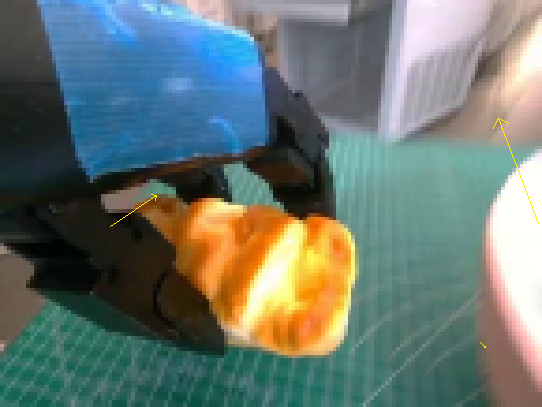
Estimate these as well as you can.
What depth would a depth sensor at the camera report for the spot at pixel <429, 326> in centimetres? The camera sees the spot at pixel <429, 326> at a depth of 18.5 cm.
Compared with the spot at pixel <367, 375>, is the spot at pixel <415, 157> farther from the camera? yep
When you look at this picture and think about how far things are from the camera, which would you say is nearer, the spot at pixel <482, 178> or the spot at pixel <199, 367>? Comparing the spot at pixel <482, 178> and the spot at pixel <199, 367>, the smaller distance from the camera belongs to the spot at pixel <199, 367>.
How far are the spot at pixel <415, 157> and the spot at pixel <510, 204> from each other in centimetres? The spot at pixel <415, 157> and the spot at pixel <510, 204> are 20.2 cm apart.
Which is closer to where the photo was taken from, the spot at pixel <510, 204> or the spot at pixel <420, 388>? Of the spot at pixel <510, 204> and the spot at pixel <420, 388>, the lower depth value goes to the spot at pixel <510, 204>.
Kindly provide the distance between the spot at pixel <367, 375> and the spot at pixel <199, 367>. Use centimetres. Between the spot at pixel <367, 375> and the spot at pixel <199, 367>, the distance is 8.8 cm.
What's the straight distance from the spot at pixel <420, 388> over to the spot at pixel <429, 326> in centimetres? A straight line from the spot at pixel <420, 388> to the spot at pixel <429, 326> would be 3.6 cm long.
